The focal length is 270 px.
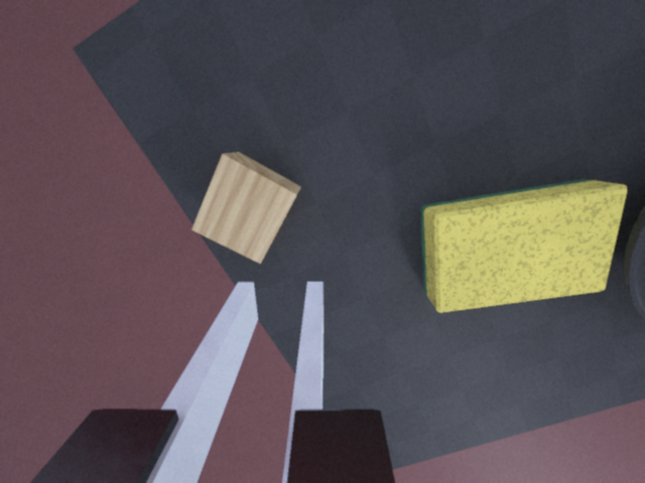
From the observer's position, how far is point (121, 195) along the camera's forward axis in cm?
18.2

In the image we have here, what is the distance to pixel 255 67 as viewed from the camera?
15.4 cm

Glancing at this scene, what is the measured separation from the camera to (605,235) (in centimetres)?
15.8

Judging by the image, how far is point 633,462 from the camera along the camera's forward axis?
272 millimetres

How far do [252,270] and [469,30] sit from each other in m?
0.199

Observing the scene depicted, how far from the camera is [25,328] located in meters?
0.222

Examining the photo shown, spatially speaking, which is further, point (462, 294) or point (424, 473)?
point (424, 473)

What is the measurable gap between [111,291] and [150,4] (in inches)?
7.61

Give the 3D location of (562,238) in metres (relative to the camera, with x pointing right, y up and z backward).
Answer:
(0.144, 0.002, -0.159)

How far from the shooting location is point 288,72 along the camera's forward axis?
0.507ft

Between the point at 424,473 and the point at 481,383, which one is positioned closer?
the point at 481,383

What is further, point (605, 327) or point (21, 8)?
point (605, 327)

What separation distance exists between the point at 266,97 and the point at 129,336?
0.722ft

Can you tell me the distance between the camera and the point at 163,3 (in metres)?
0.144

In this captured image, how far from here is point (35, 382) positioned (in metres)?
0.244

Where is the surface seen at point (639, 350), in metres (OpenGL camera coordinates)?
(0.264, -0.091, -0.222)

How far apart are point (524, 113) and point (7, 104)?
1.030ft
